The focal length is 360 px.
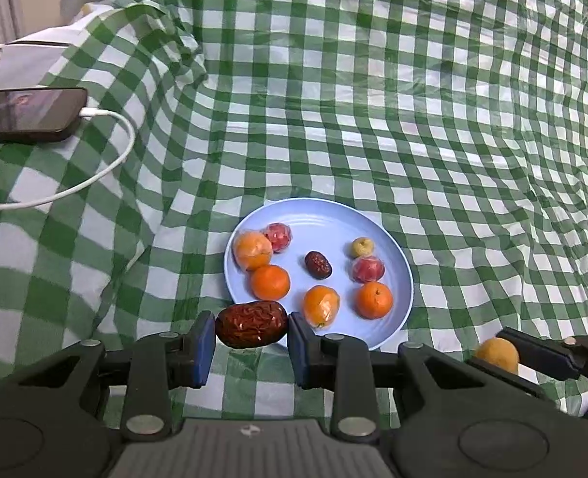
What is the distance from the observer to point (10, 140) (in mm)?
207

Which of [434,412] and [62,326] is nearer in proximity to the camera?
[434,412]

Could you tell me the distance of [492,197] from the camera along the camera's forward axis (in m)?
0.541

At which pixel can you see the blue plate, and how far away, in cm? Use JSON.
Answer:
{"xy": [402, 270], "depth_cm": 38.5}

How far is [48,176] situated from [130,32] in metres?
0.281

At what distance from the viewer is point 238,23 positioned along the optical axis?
0.522m

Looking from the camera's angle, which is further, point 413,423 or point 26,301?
point 26,301

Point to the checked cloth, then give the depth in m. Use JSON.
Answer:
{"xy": [432, 113], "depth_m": 0.632}

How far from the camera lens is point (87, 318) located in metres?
0.202

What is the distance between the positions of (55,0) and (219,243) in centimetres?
88.4

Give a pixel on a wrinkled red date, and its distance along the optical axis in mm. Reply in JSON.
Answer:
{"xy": [250, 323], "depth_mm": 130}

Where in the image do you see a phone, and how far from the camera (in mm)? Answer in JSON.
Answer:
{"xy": [5, 116], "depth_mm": 214}

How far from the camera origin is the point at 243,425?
0.060 metres

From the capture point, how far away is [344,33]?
55.4cm

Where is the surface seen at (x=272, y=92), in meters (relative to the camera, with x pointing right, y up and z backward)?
(-0.033, 0.256, -0.594)

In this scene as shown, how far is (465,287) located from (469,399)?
1.242 feet

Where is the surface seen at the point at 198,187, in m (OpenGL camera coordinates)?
(-0.118, 0.064, -0.433)

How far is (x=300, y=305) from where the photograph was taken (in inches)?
13.81

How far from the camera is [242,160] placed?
0.483 m

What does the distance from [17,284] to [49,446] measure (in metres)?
0.171

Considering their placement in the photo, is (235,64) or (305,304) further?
(235,64)
